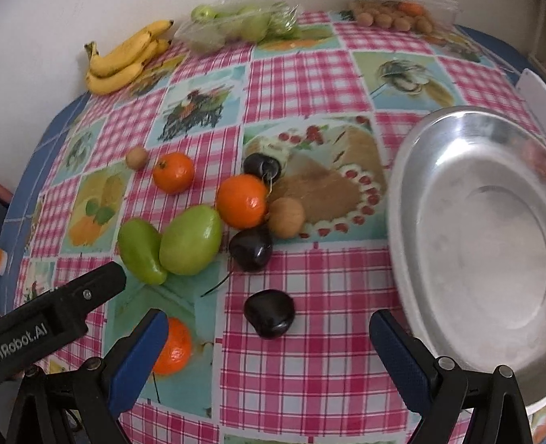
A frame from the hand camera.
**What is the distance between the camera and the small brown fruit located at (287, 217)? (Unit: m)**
It's 0.15 meters away.

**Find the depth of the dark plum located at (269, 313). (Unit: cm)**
13 centimeters from the camera.

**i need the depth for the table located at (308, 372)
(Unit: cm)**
It's about 13 centimeters away.

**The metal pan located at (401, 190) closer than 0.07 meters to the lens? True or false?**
false

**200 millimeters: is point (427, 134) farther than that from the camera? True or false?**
false

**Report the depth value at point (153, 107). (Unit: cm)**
Around 29 centimeters.

